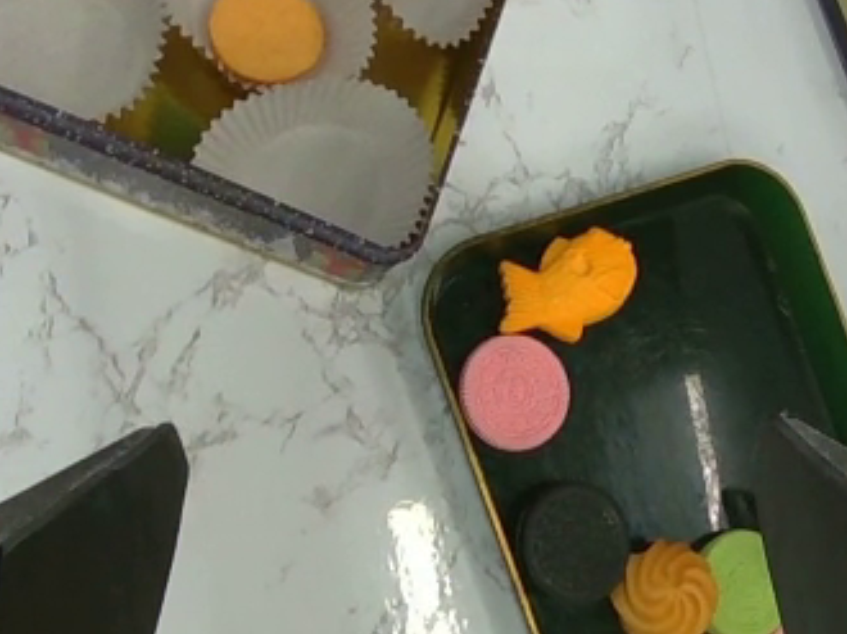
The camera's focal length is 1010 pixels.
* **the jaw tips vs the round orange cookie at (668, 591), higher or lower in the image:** higher
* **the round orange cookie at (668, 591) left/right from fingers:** right 8 cm
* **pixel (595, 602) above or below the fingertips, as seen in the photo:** below
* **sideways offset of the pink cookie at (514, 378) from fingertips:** right 2 cm
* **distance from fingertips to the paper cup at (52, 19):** 28 cm
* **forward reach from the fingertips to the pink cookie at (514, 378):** 15 cm
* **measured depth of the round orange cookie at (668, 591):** 38 cm
